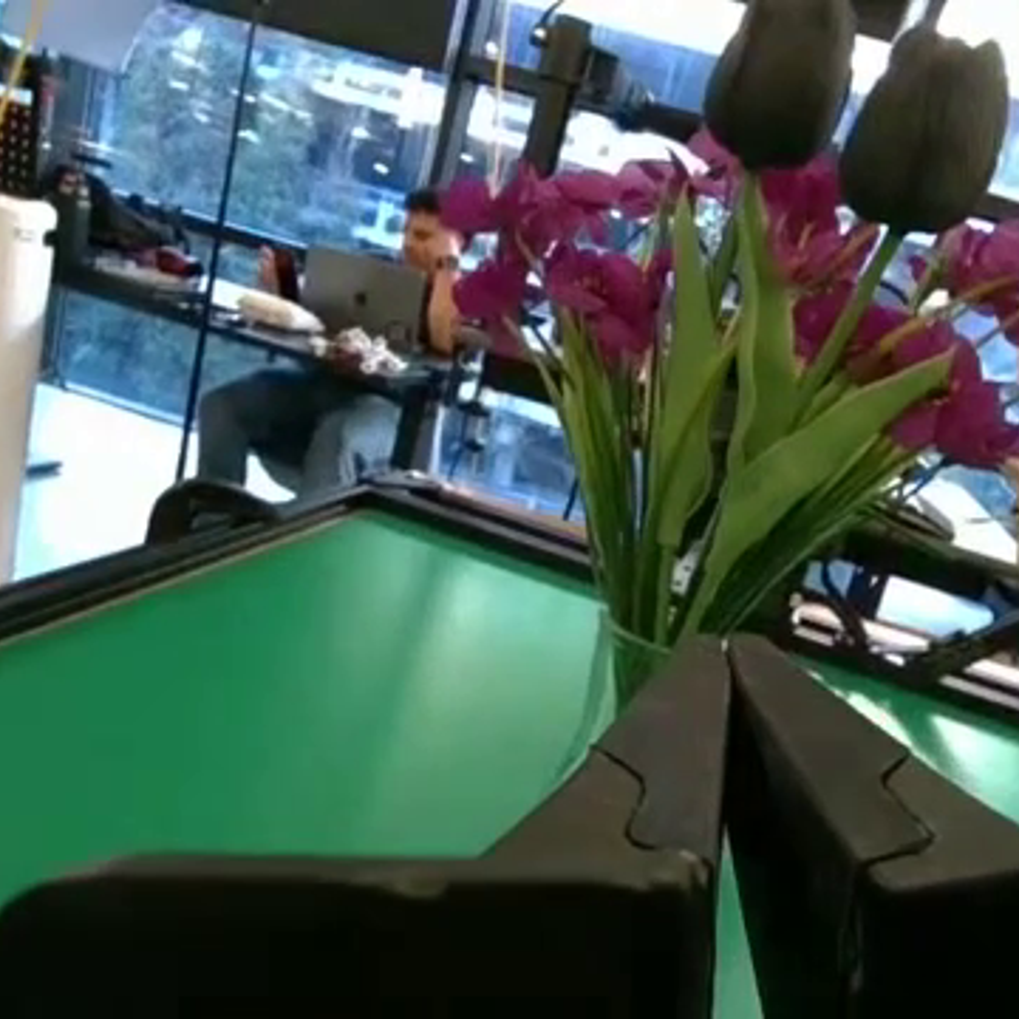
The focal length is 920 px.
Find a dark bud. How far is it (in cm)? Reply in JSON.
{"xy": [779, 86], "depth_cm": 23.3}
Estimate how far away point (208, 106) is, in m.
3.851
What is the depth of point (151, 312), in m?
2.262
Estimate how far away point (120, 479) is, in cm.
335.5
